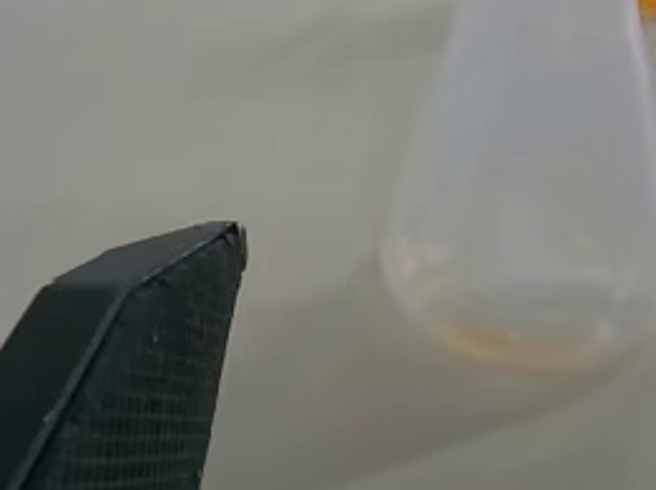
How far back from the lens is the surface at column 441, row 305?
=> approximately 27.3 cm
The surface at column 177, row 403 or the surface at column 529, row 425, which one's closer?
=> the surface at column 177, row 403
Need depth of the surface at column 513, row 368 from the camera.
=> approximately 26.5 cm
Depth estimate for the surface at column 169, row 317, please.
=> approximately 8.4 cm
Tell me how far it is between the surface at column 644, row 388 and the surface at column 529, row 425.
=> approximately 3.6 cm
